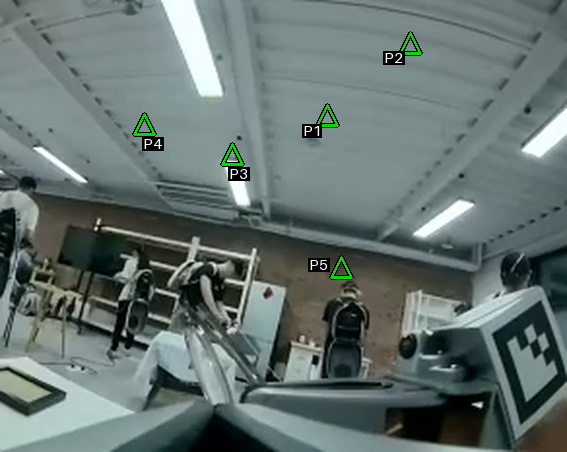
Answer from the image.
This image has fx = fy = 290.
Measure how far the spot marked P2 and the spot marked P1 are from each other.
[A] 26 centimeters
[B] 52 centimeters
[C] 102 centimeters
C
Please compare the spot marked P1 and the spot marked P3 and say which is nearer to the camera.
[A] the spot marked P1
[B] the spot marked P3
A
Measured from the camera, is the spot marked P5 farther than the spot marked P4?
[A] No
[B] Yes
B
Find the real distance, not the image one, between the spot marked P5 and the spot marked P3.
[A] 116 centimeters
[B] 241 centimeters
B
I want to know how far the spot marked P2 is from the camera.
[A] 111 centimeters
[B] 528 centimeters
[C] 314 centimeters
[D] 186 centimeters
D
